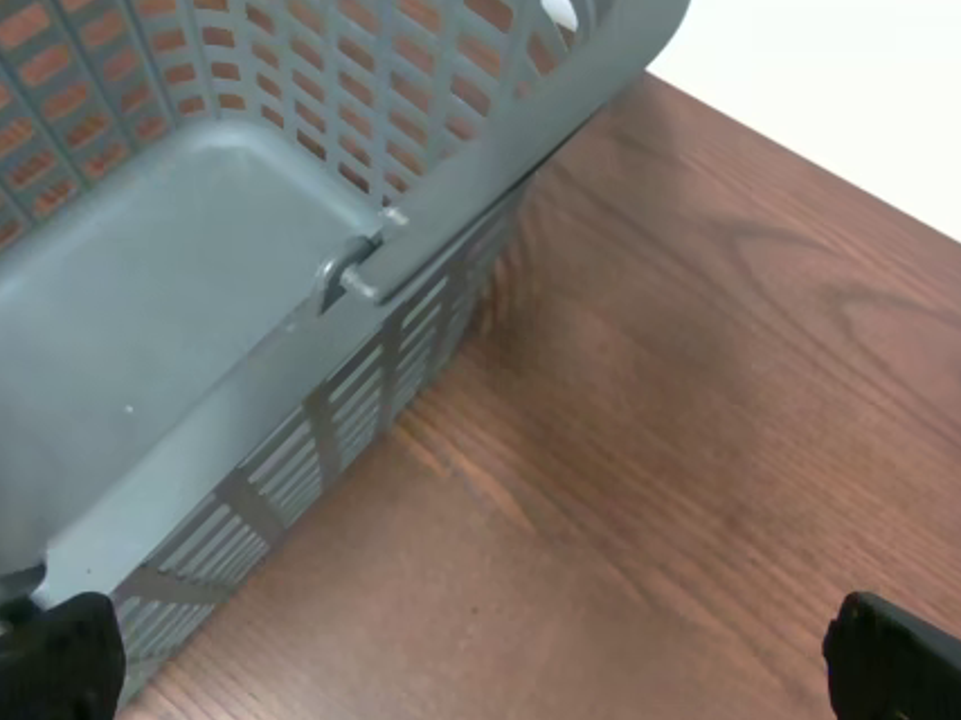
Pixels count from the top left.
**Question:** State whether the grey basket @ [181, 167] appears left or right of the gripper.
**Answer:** left

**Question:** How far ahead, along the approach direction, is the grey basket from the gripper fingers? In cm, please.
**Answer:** 40.3 centimeters

